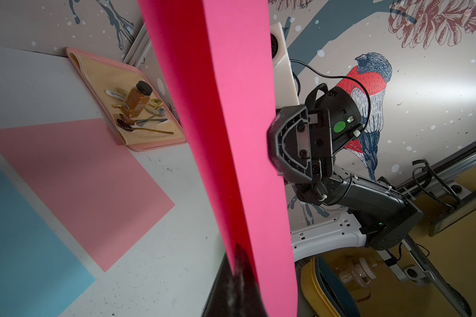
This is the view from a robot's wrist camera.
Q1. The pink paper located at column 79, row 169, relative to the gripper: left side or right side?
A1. Left for the pink paper located at column 79, row 169.

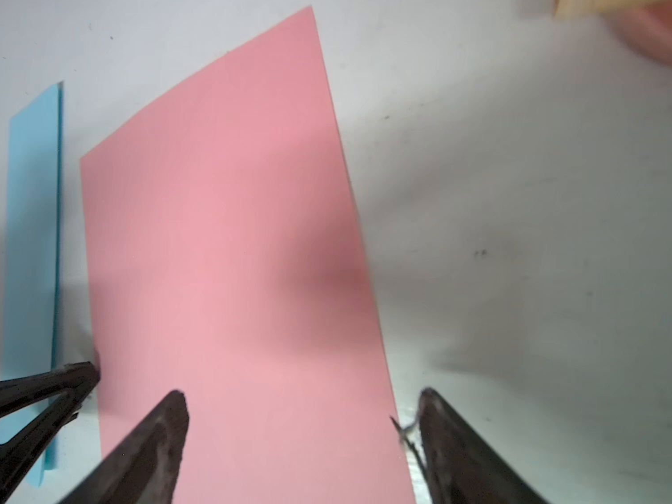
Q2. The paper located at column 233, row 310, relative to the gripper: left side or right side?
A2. Left for the paper located at column 233, row 310.

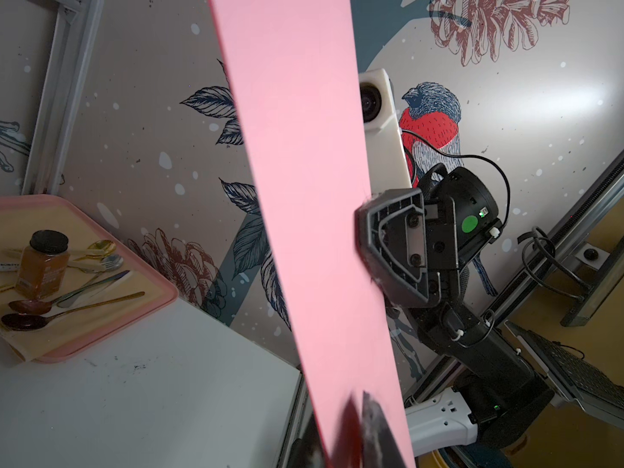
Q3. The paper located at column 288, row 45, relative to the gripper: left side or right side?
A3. Left for the paper located at column 288, row 45.

